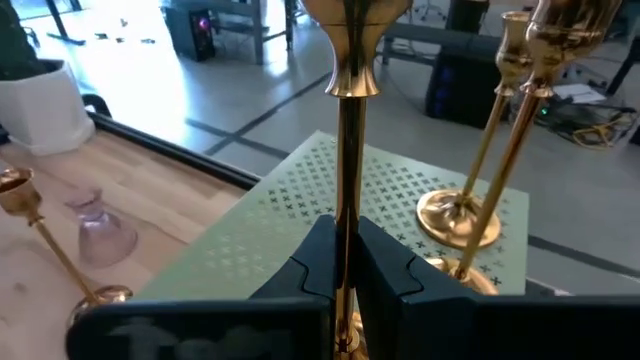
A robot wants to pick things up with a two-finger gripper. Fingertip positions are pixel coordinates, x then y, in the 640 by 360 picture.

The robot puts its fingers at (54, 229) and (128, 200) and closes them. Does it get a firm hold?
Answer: Yes

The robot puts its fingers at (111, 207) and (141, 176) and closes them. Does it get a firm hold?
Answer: No

